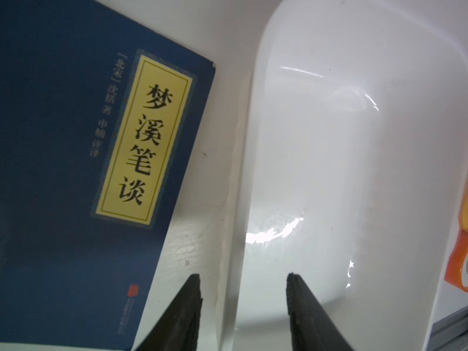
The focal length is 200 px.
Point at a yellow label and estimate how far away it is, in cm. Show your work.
Pixel: (156, 101)
Edge pixels: (122, 219), (166, 66)
Size in the image = √((166 - 122)² + (219 - 66)²) = 159 px
True size ≈ 9.1 cm
Depth = focal length · true size / size in the image = 200 · 9.1 / 159 = 11.4 cm
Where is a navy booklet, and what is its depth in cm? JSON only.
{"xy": [90, 93], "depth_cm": 10.8}
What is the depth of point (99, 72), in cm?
10.9
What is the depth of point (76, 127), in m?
0.108
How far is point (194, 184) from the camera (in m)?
0.142
